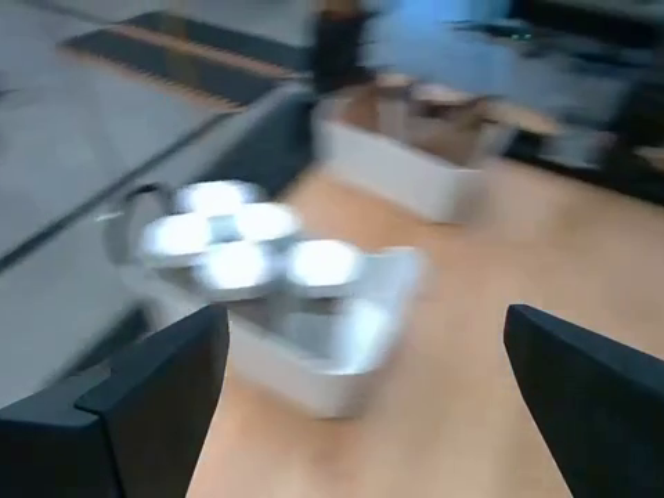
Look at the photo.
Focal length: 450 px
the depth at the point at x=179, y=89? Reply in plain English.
Looks like 8.4ft.
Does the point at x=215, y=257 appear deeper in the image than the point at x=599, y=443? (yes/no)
yes
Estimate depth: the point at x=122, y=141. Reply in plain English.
The camera is 6.9ft from the point at x=122, y=141.
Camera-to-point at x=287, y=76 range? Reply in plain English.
9.1ft.
